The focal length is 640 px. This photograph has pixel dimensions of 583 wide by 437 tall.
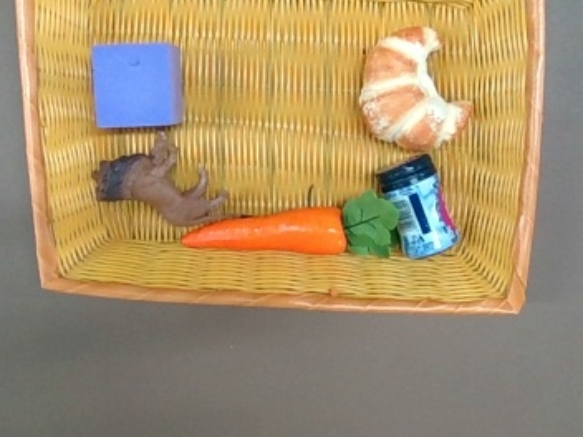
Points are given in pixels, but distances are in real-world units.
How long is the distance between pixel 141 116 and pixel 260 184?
119 mm

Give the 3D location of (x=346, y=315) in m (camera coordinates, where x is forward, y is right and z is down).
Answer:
(0.572, 0.050, 0.087)

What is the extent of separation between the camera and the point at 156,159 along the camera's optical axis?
0.538 m

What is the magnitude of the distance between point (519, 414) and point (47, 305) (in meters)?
0.442

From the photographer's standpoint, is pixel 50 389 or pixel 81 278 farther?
pixel 50 389

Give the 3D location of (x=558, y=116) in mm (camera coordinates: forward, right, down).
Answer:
(543, 228, -87)

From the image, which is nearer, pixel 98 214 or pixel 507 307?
pixel 507 307

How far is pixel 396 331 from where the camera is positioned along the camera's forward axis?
0.571 meters

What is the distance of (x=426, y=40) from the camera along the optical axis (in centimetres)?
51.4

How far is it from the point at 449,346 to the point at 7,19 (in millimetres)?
480

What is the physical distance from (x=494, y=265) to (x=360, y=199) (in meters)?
0.125

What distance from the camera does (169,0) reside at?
0.542 metres

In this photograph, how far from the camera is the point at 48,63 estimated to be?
50.6cm

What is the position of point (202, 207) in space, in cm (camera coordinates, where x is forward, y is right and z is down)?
(54.9, -7.5, -0.9)

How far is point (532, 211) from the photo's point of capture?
1.640 ft

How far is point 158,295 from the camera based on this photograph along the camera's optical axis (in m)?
0.517

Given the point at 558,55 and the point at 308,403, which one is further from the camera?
the point at 308,403

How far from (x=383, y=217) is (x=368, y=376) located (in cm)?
15.4

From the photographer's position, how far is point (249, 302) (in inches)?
20.30

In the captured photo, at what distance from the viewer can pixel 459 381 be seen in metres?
0.576

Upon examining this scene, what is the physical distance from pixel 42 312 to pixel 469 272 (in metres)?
0.382
